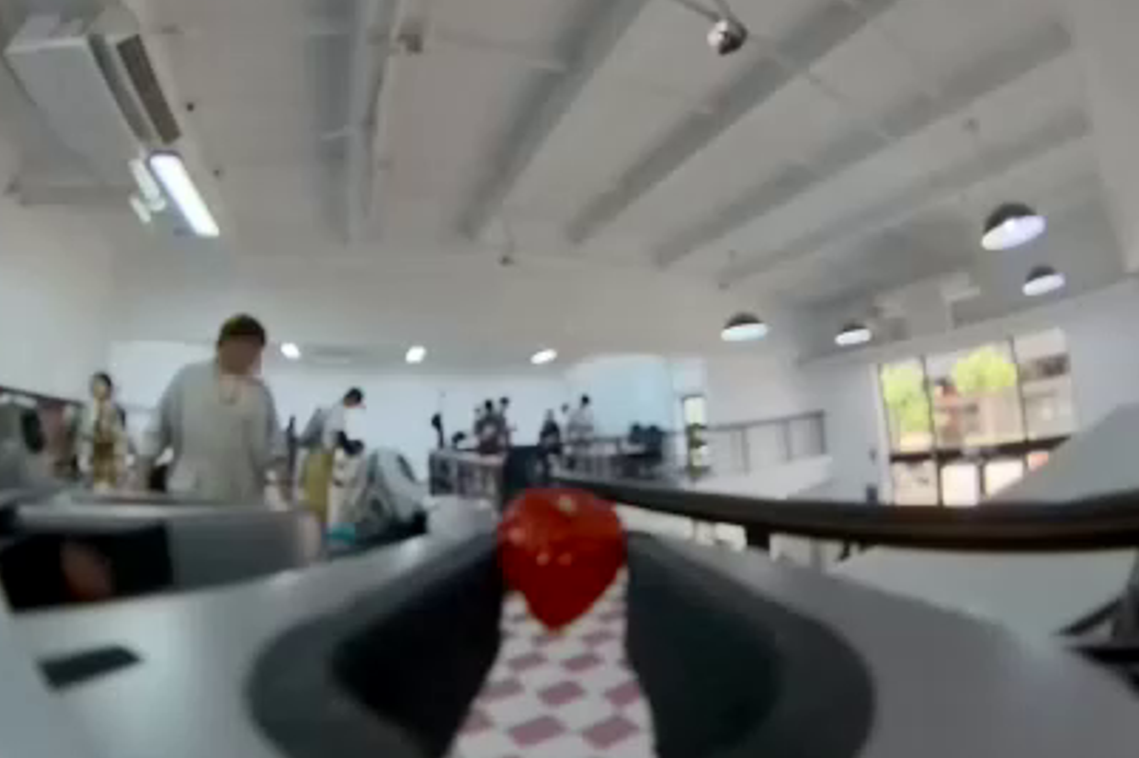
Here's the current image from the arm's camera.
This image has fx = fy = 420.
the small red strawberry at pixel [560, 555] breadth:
1.1 in
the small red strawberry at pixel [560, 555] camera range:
3.2 in
